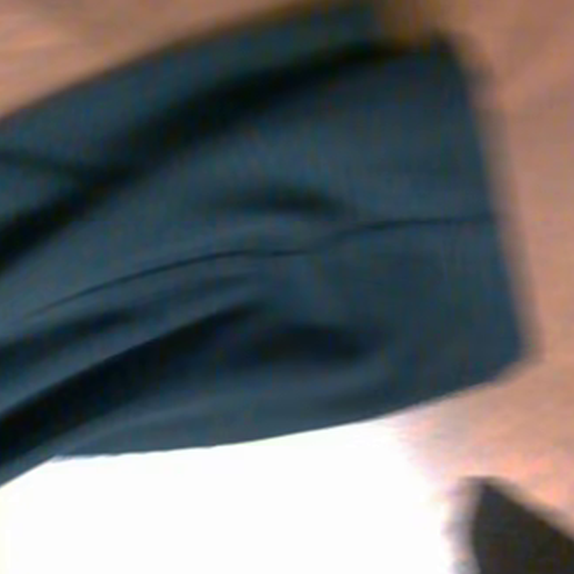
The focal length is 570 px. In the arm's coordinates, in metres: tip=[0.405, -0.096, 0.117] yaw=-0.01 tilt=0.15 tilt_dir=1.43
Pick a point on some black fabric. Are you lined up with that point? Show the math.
Black fabric: at (186, 267)
Where the gripper would land: (206, 313)
Gap right in the image ≈ -0.007 m
Gap up in the image ≈ 0.018 m
Image right, in the arm's axes = (cos(yaw), sin(yaw)) = (cos(-0.01), sin(-0.01)) = (1.000, -0.010)
Image up, in the arm's axes = (-sin(yaw), cos(yaw)) = (0.010, 1.000)
Move = gap right × image right + gap up × image up = -0.007 × (1.000, -0.010) + 0.018 × (0.010, 1.000) = (-0.007, 0.018) m
New position = tip + move = (0.405, -0.096) + (-0.007, 0.018) = (0.398, -0.078) m
Length of the move = √((-0.007)² + 0.018²) = 0.019 m
Lined up (within 0.02 m)? 0.019 < 0.02, so yes
